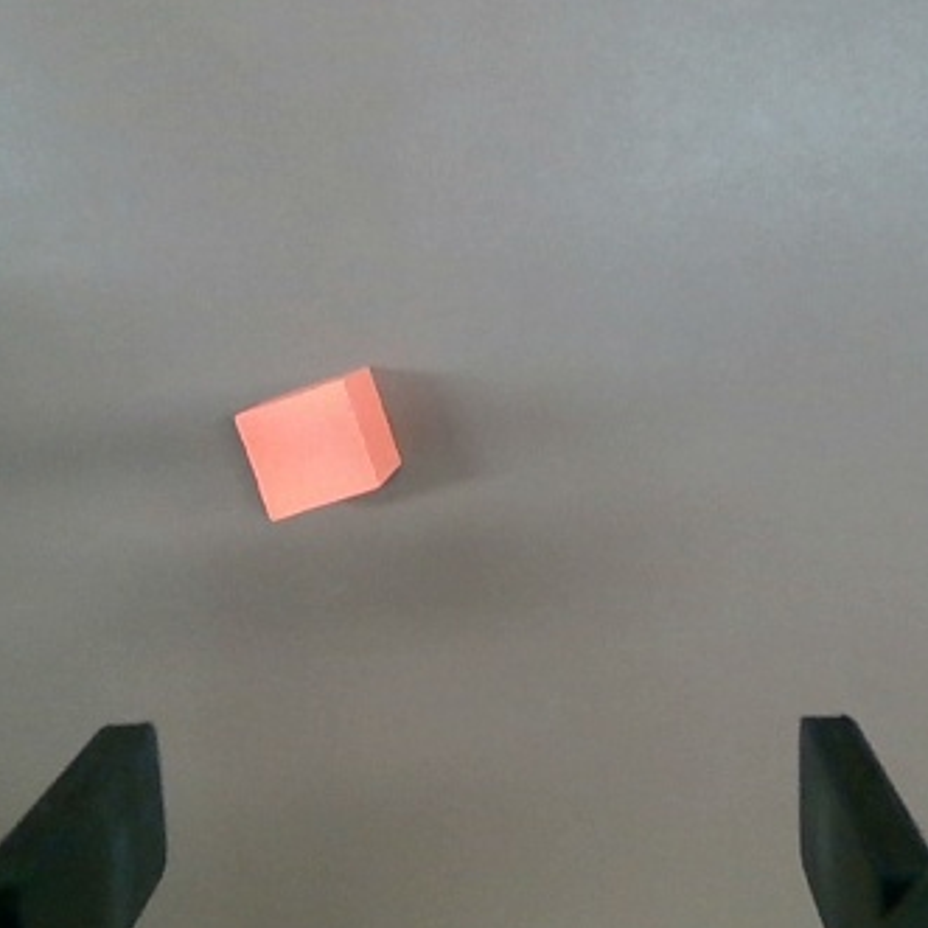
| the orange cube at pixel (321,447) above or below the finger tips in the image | Above. |
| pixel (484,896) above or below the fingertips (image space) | Below. |
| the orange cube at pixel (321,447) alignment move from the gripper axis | 107mm to the left; 42mm down. |
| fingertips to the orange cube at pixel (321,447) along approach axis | 393mm. |
